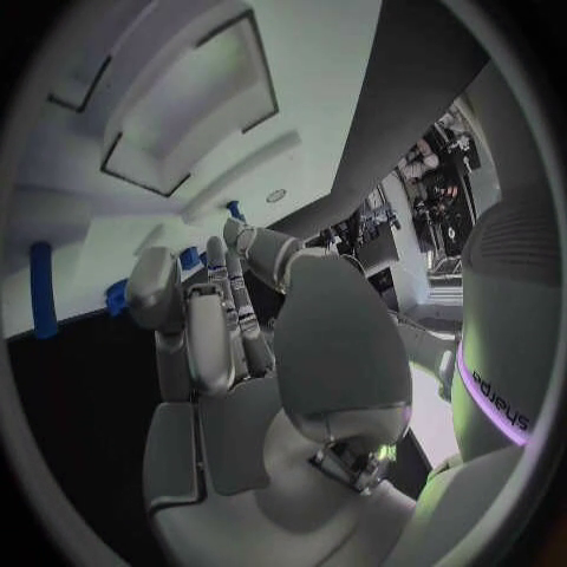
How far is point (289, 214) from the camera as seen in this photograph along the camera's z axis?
0.258m

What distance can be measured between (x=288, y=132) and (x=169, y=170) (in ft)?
0.260

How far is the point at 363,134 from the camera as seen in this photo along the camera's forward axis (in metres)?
0.124

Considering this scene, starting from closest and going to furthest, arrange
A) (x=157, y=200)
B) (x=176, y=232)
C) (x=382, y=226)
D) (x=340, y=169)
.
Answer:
(x=157, y=200)
(x=176, y=232)
(x=340, y=169)
(x=382, y=226)

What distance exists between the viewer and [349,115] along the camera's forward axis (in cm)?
9.2

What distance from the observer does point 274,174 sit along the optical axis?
12.7 cm

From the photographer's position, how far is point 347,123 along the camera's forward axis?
10.1 cm

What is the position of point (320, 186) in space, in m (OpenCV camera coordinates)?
(0.057, -0.108, 0.204)

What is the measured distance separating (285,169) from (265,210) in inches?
2.63

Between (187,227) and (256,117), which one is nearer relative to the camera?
(256,117)

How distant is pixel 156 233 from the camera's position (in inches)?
4.45

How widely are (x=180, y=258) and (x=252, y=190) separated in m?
0.115

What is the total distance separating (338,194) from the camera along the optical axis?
11.10 inches

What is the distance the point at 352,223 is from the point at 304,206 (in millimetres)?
529

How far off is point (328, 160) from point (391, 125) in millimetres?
85

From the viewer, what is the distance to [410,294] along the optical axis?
258.6 cm

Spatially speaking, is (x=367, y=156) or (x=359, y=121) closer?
(x=359, y=121)

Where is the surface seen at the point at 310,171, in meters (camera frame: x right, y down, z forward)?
(0.032, -0.095, 0.154)

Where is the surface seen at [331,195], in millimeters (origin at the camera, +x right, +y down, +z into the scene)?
(95, -130, 271)

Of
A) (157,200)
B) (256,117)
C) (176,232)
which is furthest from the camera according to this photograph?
(176,232)

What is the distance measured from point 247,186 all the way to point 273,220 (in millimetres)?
123

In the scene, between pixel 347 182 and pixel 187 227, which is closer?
pixel 187 227

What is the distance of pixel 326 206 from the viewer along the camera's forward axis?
326 mm
